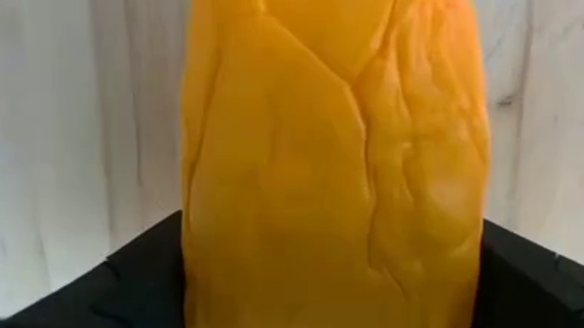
range to the spot at (377, 216) ... 0.073 metres
nearest to cam (the spot at (446, 217)|the spot at (517, 26)) ... the spot at (446, 217)
est. distance the spot at (562, 182) to the spot at (517, 26) ... 0.046 metres
distance camera to the spot at (562, 182) ... 0.136 metres
estimated 3D distance, the spot at (377, 216) to the spot at (248, 92) ... 0.027 metres
depth to the spot at (457, 215) ... 0.075 metres
the spot at (248, 92) distance to camera ... 0.071 metres
